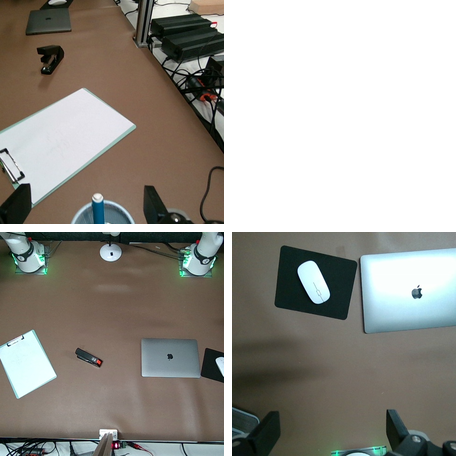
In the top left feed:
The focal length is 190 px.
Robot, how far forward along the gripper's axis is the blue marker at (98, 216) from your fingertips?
83 mm
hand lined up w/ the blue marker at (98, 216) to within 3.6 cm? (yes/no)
No
